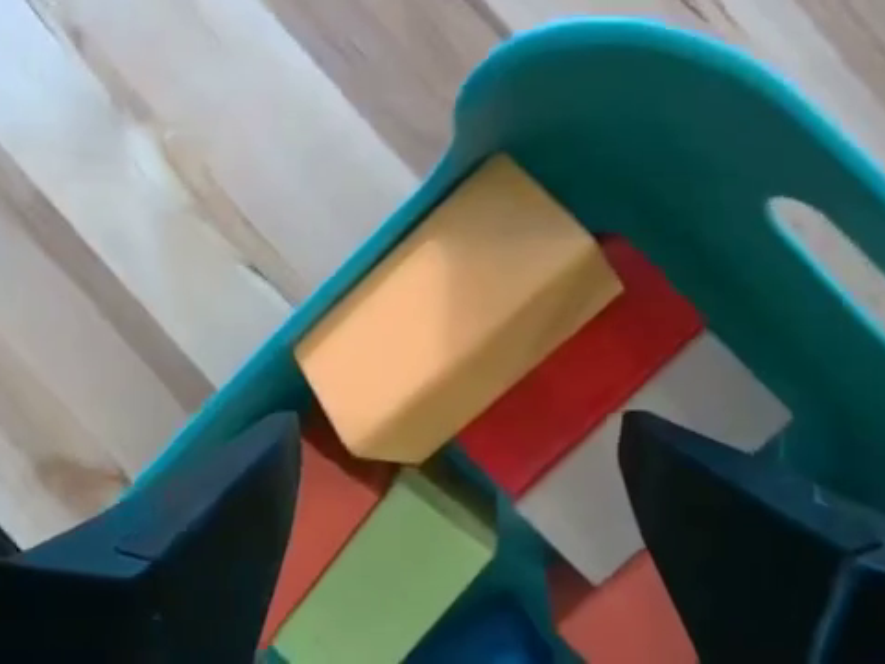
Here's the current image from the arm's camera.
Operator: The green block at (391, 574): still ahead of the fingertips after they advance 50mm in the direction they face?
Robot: No.
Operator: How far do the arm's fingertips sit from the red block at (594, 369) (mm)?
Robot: 41
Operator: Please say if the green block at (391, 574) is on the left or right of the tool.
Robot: left
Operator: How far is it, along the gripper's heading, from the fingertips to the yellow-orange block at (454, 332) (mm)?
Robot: 21
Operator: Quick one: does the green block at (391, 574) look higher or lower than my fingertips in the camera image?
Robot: Lower.
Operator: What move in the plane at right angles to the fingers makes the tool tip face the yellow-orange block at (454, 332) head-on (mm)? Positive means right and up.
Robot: (-2, 12)
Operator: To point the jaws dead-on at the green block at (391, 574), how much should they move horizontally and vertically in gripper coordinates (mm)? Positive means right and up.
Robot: (-16, -57)
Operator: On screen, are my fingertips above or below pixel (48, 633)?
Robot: Above.
